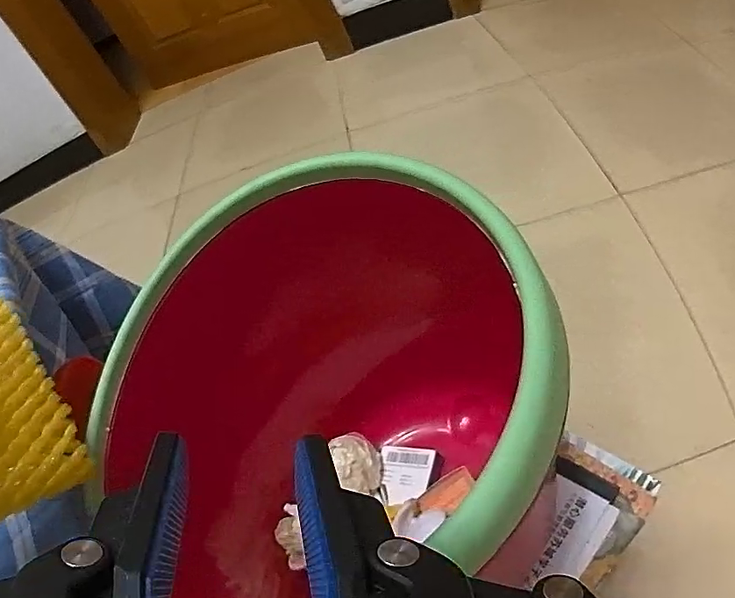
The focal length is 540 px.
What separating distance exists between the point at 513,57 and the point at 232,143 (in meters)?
0.844

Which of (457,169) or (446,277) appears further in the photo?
(457,169)

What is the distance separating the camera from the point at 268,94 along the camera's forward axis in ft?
5.363

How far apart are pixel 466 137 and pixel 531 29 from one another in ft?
1.826

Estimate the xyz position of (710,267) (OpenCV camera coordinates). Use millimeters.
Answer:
(584, -54, 774)

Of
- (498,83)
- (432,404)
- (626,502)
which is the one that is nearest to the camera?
(626,502)

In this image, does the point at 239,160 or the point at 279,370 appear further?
the point at 239,160

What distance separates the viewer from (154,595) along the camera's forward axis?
2.77 inches

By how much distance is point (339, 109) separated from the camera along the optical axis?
4.686 ft

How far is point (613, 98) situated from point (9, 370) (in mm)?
1284

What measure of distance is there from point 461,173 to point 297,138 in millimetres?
508

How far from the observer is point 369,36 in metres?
1.612

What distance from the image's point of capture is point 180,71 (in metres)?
1.944

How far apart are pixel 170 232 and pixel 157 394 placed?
110.1 centimetres

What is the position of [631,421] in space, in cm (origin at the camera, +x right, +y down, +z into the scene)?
(37.2, 16.0, 67.3)

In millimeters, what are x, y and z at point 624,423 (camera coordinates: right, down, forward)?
(362, 164, 675)

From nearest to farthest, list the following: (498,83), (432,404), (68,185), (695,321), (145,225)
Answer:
(432,404), (695,321), (498,83), (145,225), (68,185)

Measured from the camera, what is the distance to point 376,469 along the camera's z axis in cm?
41.7

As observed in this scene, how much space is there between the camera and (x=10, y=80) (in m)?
1.496

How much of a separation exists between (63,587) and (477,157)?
1149 millimetres

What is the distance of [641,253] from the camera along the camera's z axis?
839mm

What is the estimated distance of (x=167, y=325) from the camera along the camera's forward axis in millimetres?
310

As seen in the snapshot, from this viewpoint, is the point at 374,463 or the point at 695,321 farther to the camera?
the point at 695,321
